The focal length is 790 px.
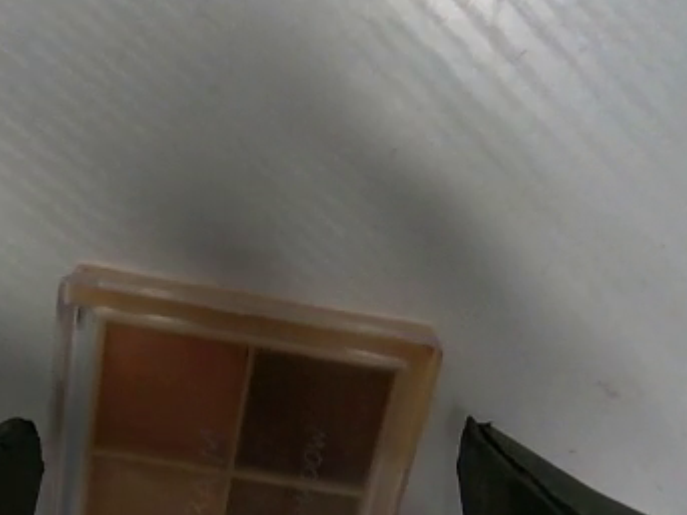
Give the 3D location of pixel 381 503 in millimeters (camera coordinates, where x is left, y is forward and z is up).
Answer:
(-8, 153, -49)

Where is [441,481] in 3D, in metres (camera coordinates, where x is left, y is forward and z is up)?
(-0.020, 0.155, -0.045)

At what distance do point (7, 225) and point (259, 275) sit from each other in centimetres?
4.5

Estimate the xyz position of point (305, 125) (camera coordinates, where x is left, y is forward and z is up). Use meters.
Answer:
(0.007, 0.135, 0.022)

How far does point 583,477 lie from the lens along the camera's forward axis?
0.517 ft

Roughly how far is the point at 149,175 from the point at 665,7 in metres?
0.088

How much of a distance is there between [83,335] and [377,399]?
0.056 metres

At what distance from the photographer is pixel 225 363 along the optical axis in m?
0.143

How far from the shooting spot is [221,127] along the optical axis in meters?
0.134

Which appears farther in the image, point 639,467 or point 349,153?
point 639,467

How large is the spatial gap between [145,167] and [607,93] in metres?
0.078

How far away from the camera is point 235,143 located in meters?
0.135

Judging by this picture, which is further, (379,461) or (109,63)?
(379,461)

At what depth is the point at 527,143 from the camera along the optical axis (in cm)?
13.8

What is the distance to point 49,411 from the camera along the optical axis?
146 millimetres

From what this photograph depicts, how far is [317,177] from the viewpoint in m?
0.137

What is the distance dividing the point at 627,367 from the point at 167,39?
0.102 meters

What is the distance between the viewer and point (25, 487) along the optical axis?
0.135 m

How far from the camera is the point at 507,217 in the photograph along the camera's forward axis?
14.2 centimetres
